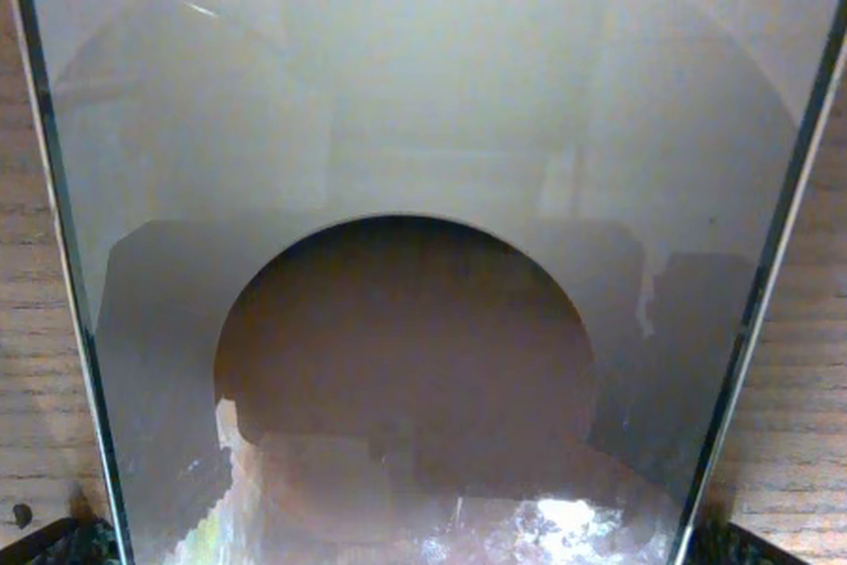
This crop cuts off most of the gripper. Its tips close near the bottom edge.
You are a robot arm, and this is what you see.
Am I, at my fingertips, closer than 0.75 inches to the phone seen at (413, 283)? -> no
